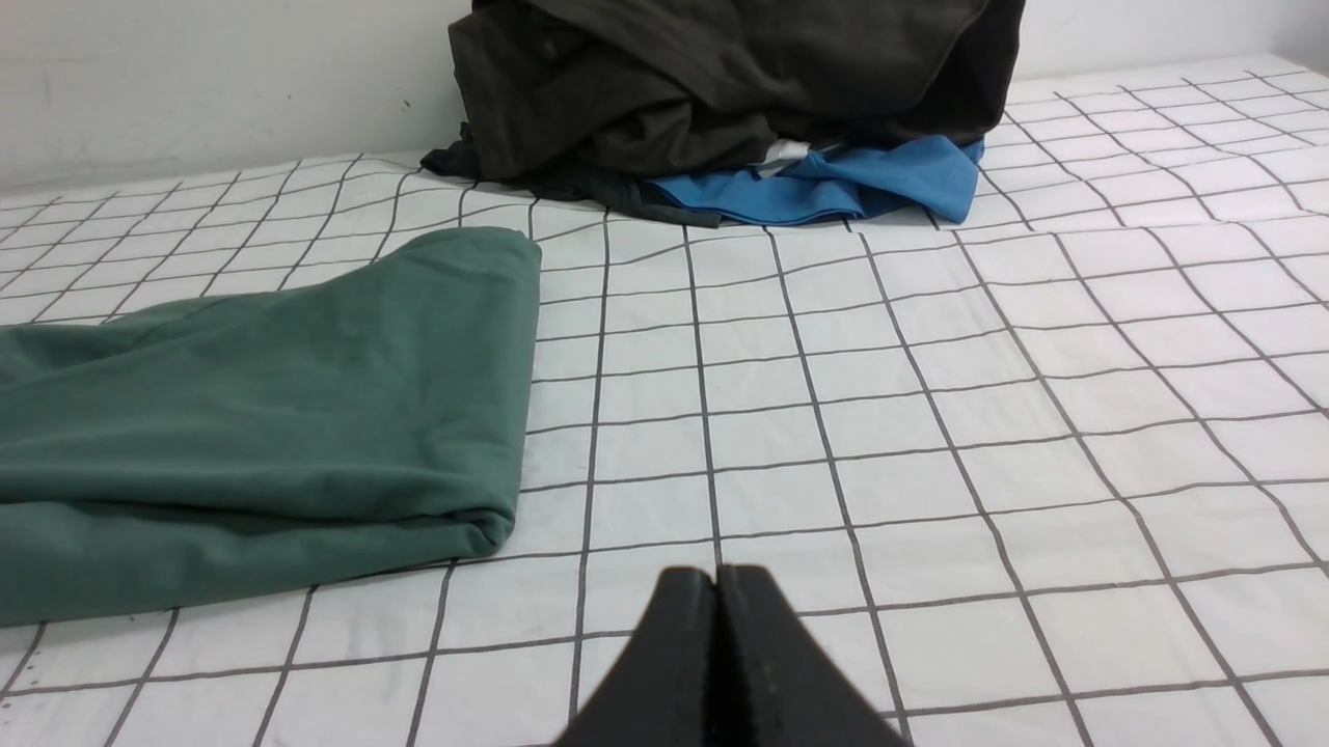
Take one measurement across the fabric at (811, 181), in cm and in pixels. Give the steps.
Physical size ≈ 19.4 cm
Endpoints: (654, 183), (976, 179)
Size in pixels = √((976 − 654)² + (183 − 179)²) = 322 px
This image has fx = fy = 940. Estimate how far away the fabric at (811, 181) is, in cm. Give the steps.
Distance = focal length × physical size ÷ size in pixels = 940 × 19.4 ÷ 322 = 56.6 cm
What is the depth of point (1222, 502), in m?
0.332
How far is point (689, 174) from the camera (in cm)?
59.6
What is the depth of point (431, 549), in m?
0.339
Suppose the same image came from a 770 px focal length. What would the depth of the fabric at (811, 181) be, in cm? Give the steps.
Distance = focal length × physical size ÷ size in pixels = 770 × 19.4 ÷ 322 = 46.4 cm
